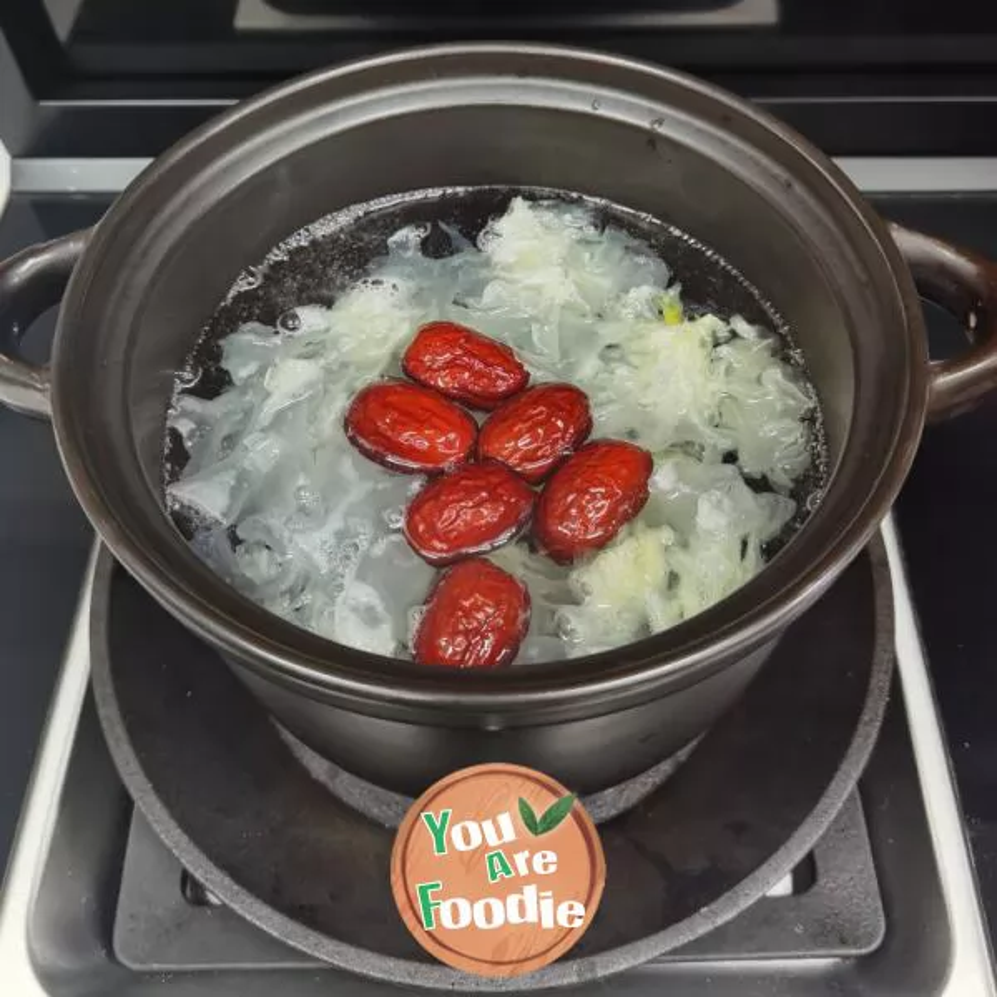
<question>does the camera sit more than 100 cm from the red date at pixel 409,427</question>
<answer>No.</answer>
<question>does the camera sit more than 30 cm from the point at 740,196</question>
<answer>Yes.</answer>
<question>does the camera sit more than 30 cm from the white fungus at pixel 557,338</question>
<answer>Yes.</answer>
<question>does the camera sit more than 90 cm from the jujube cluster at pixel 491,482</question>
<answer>No.</answer>
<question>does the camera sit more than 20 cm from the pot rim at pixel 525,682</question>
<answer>Yes.</answer>
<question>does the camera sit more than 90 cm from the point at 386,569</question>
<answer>No.</answer>
